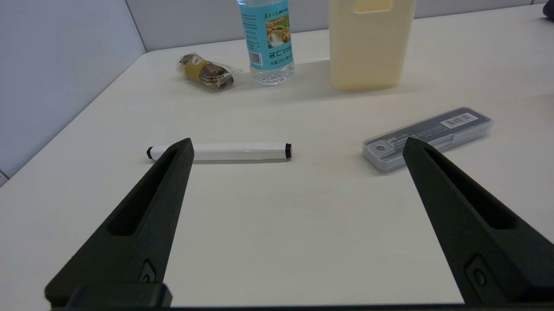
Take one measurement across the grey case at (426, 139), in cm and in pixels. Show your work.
Physical span ~ 12.8 cm
Endpoints: (366, 160), (489, 117)
Span in the image = sqrt((489 - 366)**2 + (160 - 117)**2) = 130 px
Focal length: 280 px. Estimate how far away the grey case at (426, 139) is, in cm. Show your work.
Distance from the camera = focal length * physical span / span in the image = 280 * 12.8 / 130 = 27.6 cm
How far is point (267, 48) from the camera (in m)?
0.377
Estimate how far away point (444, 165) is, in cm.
10.0
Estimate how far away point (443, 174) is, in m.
0.095
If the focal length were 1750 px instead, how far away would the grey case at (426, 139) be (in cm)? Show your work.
Distance from the camera = focal length * physical span / span in the image = 1750 * 12.8 / 130 = 172.3 cm
